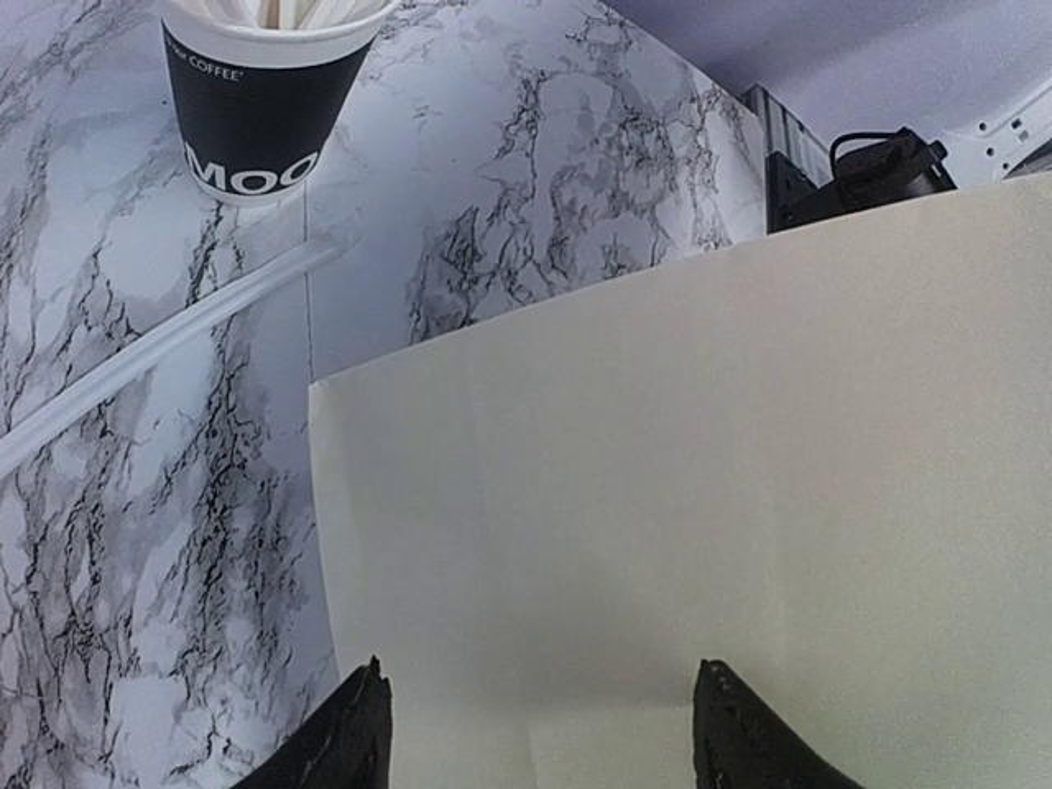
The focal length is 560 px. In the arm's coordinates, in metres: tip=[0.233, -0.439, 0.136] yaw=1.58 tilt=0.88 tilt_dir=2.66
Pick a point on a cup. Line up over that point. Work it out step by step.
Cup: at (257, 91)
Going straight down, the gripper lands at: (464, 666)
Gap right in the image ≈ -0.078 m
Gap up in the image ≈ 0.163 m
Image right, in the arm's axes = (cos(yaw), sin(yaw)) = (cos(1.58), sin(1.58)) = (-0.009, 1.000)
Image up, in the arm's axes = (-sin(yaw), cos(yaw)) = (-1.000, -0.009)
Move = gap right · image right + gap up · image up = -0.078 · (-0.009, 1.000) + 0.163 · (-1.000, -0.009) = (-0.162, -0.079) m
New position = tip + move = (0.233, -0.439) + (-0.162, -0.079) = (0.071, -0.518) m
Distance to move = √((-0.162)² + (-0.079)²) = 0.180 m
Lined up before moving (within 0.02 m)? 0.180 ≥ 0.02, so no
